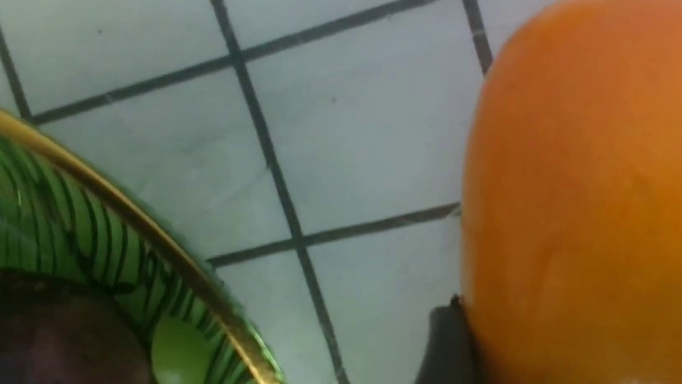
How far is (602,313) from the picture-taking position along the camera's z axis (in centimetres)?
8.4

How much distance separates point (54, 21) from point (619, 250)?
128 millimetres

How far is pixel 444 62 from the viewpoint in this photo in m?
0.15

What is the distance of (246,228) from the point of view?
165mm

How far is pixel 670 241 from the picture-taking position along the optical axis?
8.2cm

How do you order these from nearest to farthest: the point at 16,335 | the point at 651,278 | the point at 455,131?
the point at 651,278
the point at 16,335
the point at 455,131

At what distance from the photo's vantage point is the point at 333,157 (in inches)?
6.18

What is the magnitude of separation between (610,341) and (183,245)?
0.235 ft

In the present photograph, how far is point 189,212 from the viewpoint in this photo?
167 mm

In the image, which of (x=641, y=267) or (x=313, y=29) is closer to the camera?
(x=641, y=267)

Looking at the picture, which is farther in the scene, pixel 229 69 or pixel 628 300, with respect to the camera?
pixel 229 69

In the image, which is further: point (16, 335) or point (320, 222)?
point (320, 222)

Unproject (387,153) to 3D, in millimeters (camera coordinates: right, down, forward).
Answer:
(10, -8, 154)

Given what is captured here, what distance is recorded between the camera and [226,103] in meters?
0.16

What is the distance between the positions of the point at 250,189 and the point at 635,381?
0.322ft

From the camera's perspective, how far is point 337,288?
0.17 m

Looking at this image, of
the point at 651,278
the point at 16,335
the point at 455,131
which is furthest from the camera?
the point at 455,131

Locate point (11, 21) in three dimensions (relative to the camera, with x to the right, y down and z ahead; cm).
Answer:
(-7.0, -3.7, 16.4)

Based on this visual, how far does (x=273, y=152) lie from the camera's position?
0.16m

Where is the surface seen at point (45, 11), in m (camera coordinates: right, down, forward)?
(-0.062, -0.038, 0.162)

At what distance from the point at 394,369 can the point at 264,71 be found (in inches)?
2.80

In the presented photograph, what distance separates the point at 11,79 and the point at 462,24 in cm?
9.9

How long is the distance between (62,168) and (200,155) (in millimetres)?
40
